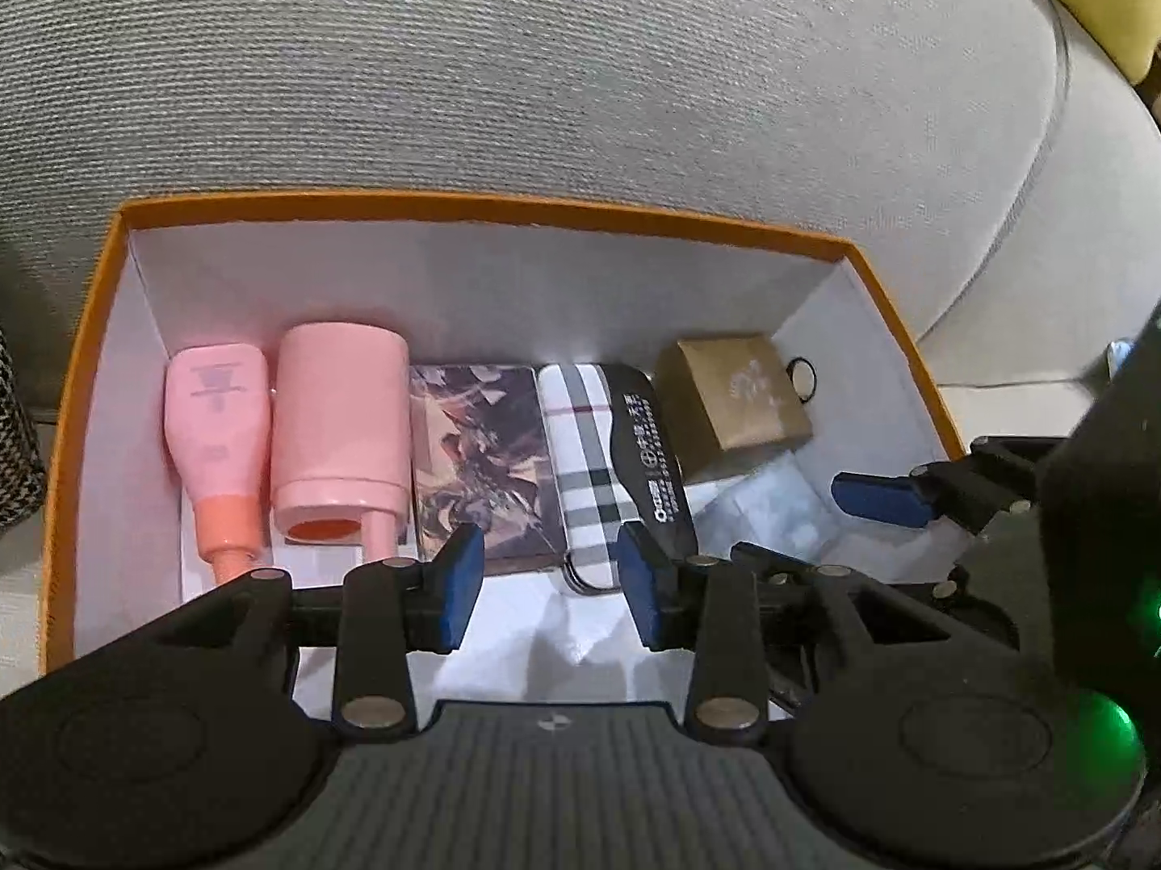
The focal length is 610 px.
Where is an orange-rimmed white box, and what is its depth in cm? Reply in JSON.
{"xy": [470, 207], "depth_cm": 19.2}
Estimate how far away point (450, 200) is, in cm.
18.8
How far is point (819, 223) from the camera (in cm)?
25.9
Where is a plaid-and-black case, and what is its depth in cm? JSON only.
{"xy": [615, 453], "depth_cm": 26.0}
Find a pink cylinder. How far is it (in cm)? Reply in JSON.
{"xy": [341, 420], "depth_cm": 20.4}
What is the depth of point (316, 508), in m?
0.19
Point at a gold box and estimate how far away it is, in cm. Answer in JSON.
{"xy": [736, 404], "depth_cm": 26.6}
